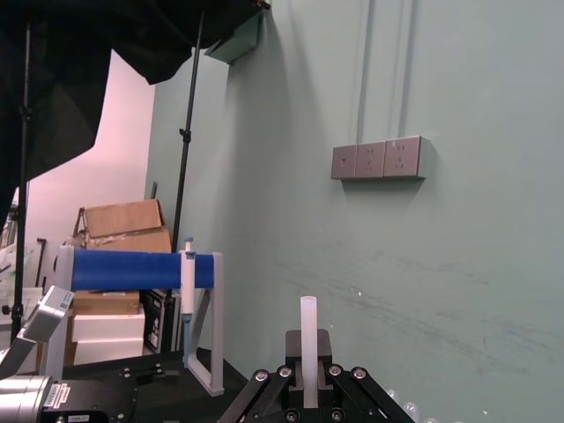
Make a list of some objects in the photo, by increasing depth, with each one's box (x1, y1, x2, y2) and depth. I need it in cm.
- black cloth: [63, 349, 247, 423]; 65.3 cm
- blue and white rack: [41, 239, 225, 396]; 70.6 cm
- wall power socket: [331, 136, 433, 181]; 75.6 cm
- black cloth: [0, 0, 261, 224]; 112.1 cm
- white box: [74, 338, 144, 365]; 156.3 cm
- white box: [72, 306, 145, 342]; 158.3 cm
- brown cardboard box: [72, 291, 139, 315]; 163.5 cm
- brown cardboard box: [73, 199, 171, 252]; 178.0 cm

